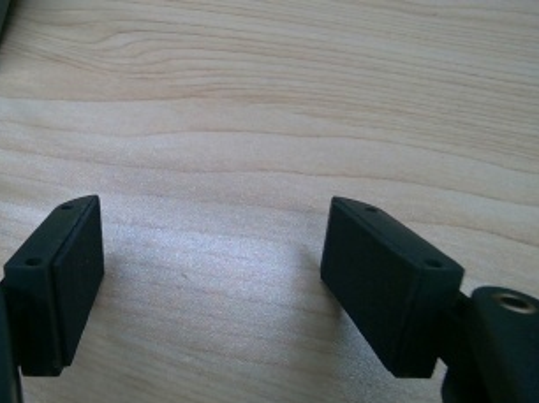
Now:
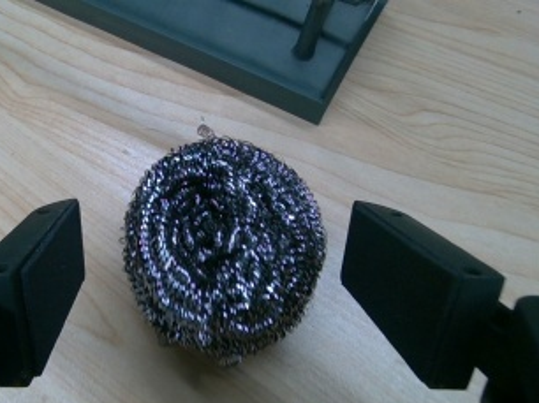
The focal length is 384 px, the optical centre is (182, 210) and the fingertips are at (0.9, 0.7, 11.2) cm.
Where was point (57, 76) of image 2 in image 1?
out of view
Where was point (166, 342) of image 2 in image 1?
out of view
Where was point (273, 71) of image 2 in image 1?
out of view
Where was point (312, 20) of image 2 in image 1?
out of view
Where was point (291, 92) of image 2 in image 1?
out of view
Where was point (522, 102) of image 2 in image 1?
[220, 4]
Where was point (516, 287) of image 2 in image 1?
[219, 186]
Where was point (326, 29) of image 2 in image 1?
out of view
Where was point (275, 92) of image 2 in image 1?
out of view
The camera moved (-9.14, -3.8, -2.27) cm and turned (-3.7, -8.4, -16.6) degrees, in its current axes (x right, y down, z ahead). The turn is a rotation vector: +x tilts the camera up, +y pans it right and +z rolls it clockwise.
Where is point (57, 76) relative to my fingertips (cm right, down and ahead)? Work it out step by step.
Match in image 1: out of view, so can't triangulate
Estimated depth ≈ 18.3 cm
Right of the camera = (x - centre x) × depth / focal length = (57 - 182) × 18.3 / 384 = -6.0 cm
Down from the camera = (y - centre y) × depth / focal length = (76 - 210) × 18.3 / 384 = -6.4 cm
From the fingertips = (right, down, depth) - fingertips = (-6.0, -6.4, 18.3) - (0.9, 0.7, 11.2) = (-6.9, -7.1, 7.1) cm
Between the fingers? no
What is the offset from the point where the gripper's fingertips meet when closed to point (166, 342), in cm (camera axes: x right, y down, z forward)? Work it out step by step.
Match in image 1: out of view, so can't triangulate
Estimated depth ≈ 13.3 cm
Right of the camera = (x - centre x) × depth / focal length = (166 - 182) × 13.3 / 384 = -0.6 cm
Down from the camera = (y - centre y) × depth / focal length = (342 - 210) × 13.3 / 384 = 4.6 cm
From the fingertips = (right, down, depth) - fingertips = (-0.6, 4.6, 13.3) - (0.9, 0.7, 11.2) = (-1.5, 3.9, 2.1) cm
Between the fingers? no
